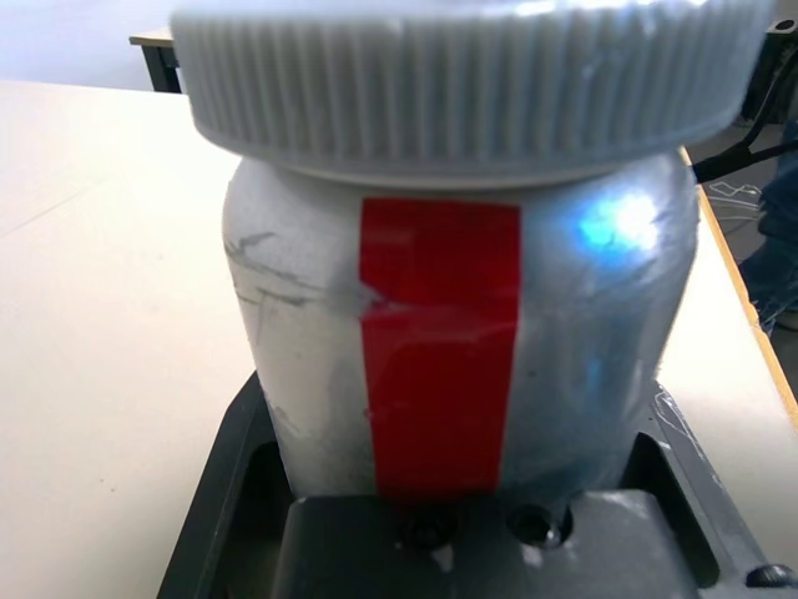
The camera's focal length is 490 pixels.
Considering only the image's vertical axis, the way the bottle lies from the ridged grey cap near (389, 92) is down.
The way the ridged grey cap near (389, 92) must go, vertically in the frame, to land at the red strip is down.
